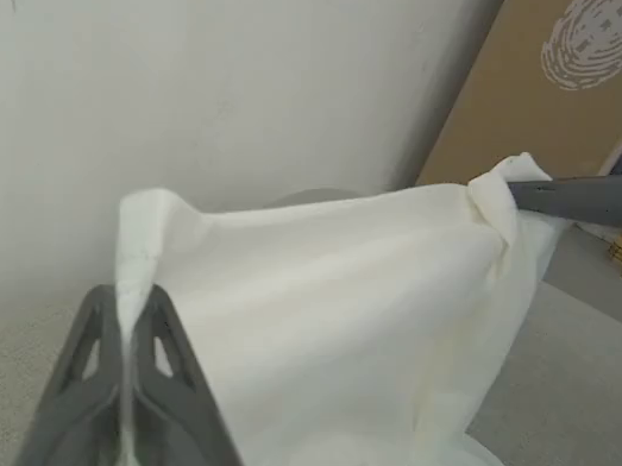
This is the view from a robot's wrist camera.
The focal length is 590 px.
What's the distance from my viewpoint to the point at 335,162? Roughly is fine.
It's 101 cm away.
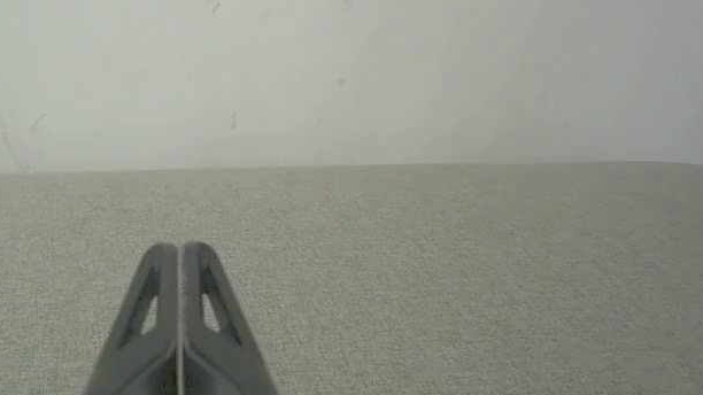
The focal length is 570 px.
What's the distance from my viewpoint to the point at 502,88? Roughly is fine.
It's 76 cm away.
